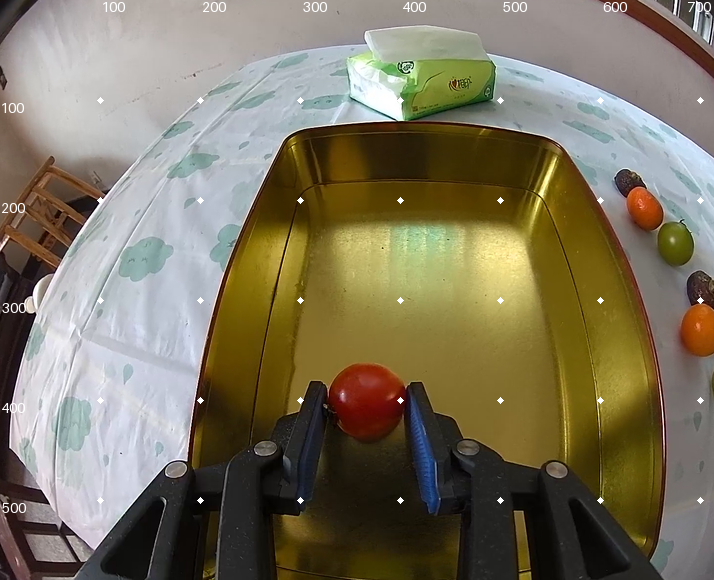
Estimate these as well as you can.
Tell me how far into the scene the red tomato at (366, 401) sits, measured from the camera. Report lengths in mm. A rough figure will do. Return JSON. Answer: {"value_mm": 104}
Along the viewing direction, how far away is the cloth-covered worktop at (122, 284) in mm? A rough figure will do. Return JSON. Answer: {"value_mm": 194}
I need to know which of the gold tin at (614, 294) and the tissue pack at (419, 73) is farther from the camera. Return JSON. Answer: {"value": "tissue pack"}
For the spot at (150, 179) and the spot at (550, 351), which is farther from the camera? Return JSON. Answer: {"value": "spot at (150, 179)"}
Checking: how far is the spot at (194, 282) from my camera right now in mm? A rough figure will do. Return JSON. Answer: {"value_mm": 181}
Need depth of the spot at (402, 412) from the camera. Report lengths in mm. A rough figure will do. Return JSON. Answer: {"value_mm": 111}
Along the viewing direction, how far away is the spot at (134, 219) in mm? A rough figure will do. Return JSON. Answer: {"value_mm": 238}
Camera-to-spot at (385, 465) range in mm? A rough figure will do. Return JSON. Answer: {"value_mm": 116}
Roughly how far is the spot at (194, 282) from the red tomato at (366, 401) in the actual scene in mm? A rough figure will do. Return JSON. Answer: {"value_mm": 144}
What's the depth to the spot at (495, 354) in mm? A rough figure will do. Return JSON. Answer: {"value_mm": 136}
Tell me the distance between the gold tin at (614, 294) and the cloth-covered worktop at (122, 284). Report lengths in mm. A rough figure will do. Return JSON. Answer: {"value_mm": 326}
